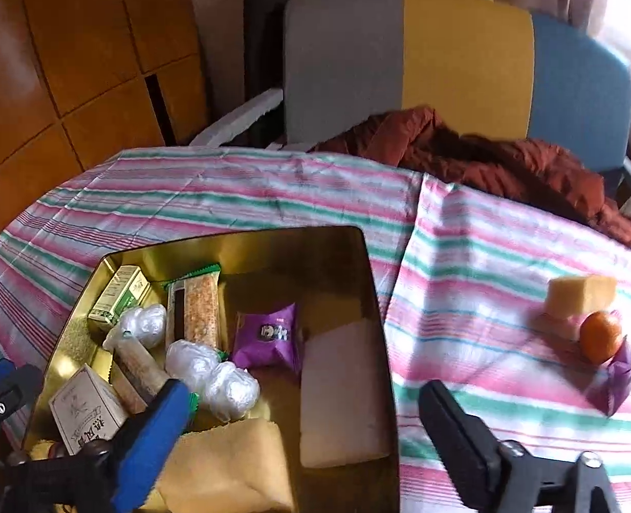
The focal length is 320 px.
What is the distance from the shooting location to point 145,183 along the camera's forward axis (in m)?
0.514

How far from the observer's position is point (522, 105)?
668mm

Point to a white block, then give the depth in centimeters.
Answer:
(340, 391), 18.6 centimeters

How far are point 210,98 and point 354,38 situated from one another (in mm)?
787

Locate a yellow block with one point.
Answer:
(580, 294)

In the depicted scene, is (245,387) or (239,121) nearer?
(245,387)

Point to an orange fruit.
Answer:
(601, 334)

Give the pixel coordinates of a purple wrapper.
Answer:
(617, 375)

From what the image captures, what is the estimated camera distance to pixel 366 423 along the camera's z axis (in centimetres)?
16.1

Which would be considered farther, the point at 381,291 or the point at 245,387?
the point at 381,291

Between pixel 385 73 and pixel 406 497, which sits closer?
pixel 406 497

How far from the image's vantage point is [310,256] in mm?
295

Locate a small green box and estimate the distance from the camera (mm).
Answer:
(120, 294), 269 mm

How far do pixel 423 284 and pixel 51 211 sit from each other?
0.754 metres

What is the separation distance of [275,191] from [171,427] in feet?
1.201

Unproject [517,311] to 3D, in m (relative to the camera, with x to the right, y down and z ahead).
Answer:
(0.194, 0.047, 0.254)

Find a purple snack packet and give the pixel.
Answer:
(268, 334)

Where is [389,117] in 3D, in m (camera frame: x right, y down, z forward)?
(0.138, -0.262, 0.539)

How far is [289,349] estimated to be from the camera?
0.735ft

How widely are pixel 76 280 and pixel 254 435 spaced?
360mm

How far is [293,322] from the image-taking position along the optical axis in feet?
0.789

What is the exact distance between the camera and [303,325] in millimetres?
264

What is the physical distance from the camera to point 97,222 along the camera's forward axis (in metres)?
0.444
